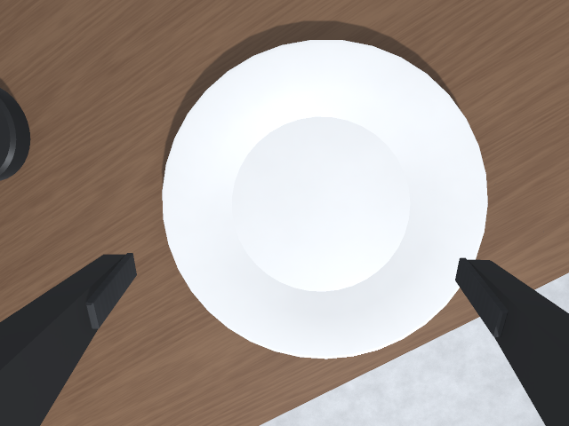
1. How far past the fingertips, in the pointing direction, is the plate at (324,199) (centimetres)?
I'd say 21.5 centimetres.
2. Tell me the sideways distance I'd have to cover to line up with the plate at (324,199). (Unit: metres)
It's 0.025 metres right.
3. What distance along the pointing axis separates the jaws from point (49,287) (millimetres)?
About 211 millimetres along the axis.
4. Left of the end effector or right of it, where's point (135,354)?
Left!
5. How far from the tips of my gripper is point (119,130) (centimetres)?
approx 28.6 centimetres
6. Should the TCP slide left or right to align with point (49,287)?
left
